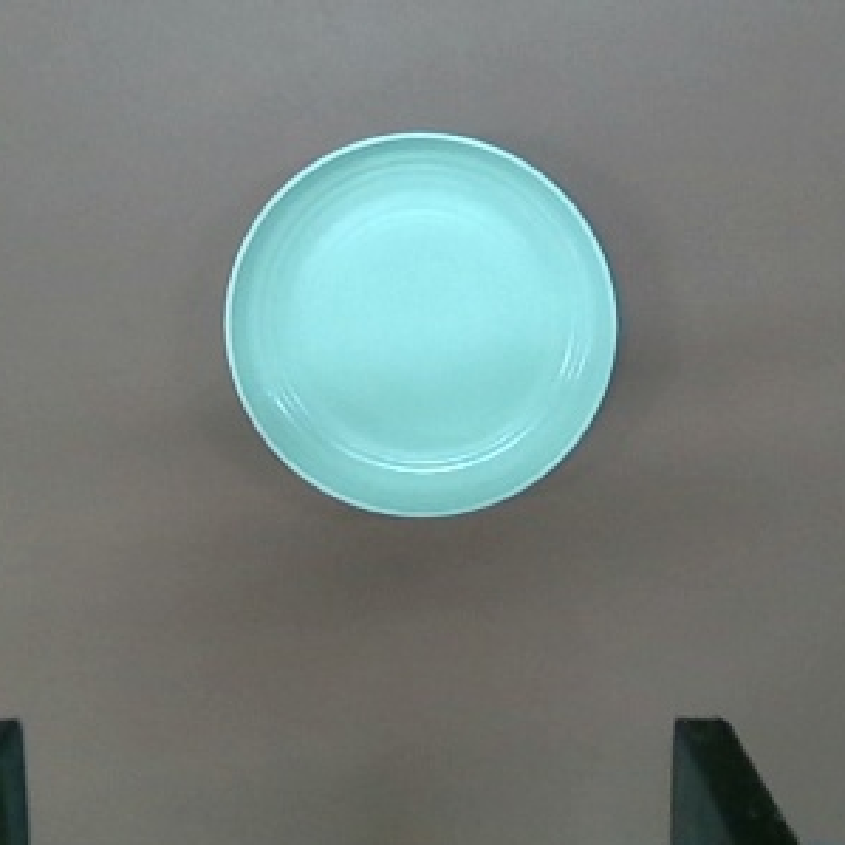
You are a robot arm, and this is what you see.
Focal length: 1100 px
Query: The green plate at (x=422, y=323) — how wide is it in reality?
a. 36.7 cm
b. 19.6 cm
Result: b
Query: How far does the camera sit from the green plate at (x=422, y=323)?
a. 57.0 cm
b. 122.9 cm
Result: a
